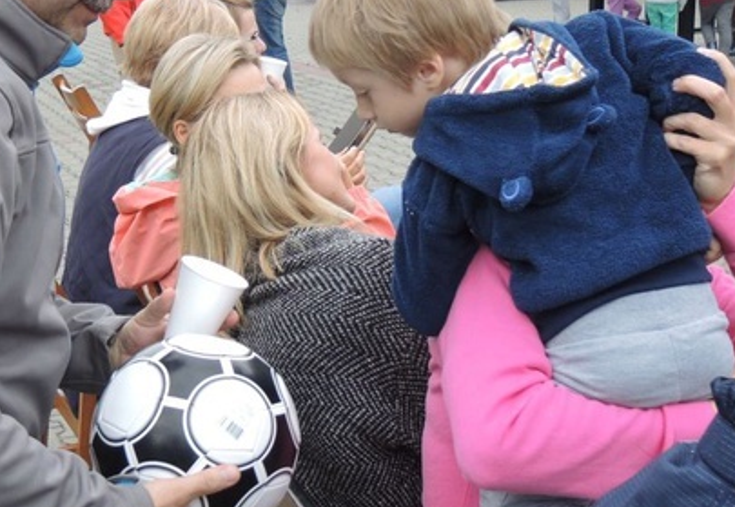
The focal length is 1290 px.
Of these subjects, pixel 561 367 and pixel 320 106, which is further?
pixel 320 106

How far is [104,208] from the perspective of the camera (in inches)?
151

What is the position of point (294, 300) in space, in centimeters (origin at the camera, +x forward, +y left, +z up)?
(227, 13, -8)

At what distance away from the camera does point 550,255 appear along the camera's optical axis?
5.28 ft

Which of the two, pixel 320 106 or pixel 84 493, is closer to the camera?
pixel 84 493

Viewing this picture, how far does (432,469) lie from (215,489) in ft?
1.14

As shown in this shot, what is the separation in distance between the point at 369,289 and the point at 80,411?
1.68 metres

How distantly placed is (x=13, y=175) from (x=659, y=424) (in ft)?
2.85

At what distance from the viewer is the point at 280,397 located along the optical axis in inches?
74.5

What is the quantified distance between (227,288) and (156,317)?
0.88ft

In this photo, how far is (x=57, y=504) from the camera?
1570mm

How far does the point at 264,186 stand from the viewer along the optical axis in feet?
8.21

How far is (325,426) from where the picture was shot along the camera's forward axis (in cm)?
221

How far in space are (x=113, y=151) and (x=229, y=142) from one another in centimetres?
149

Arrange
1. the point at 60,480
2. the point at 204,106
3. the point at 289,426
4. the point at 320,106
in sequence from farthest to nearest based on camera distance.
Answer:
the point at 320,106 > the point at 204,106 > the point at 289,426 > the point at 60,480

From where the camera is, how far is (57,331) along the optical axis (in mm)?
1756

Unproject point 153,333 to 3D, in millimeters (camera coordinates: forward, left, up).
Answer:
(2203, 367, -136)

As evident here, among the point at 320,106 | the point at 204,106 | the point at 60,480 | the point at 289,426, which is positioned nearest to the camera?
the point at 60,480

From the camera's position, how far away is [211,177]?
8.35 feet

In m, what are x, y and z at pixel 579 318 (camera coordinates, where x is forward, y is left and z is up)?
(1.65, -0.27, -0.08)

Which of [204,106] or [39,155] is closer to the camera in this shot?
[39,155]

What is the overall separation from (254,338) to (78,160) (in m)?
8.09

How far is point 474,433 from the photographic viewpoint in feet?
5.41
